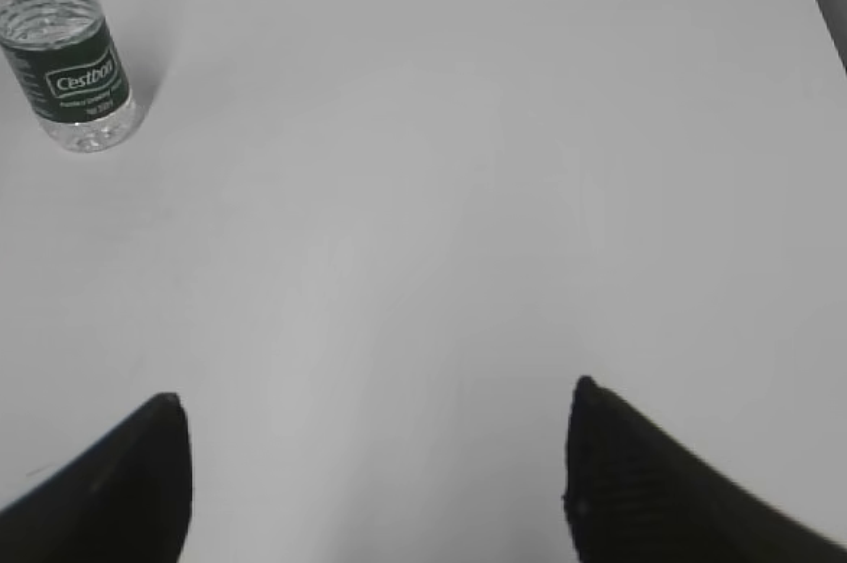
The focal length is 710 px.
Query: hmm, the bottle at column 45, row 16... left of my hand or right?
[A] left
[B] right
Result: A
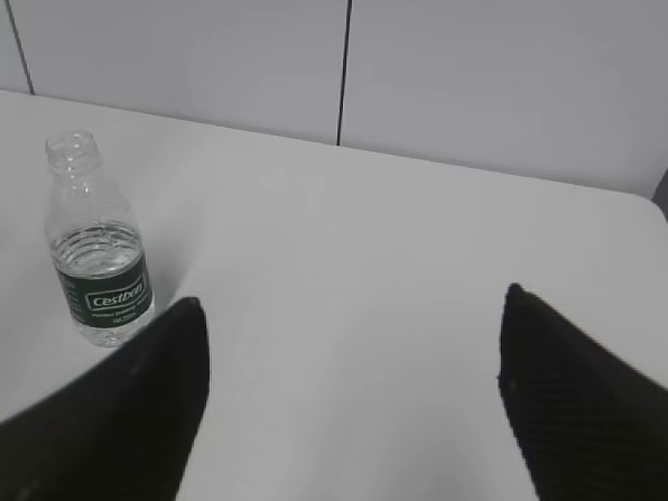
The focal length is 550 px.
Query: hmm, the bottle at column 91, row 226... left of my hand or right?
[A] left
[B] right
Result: A
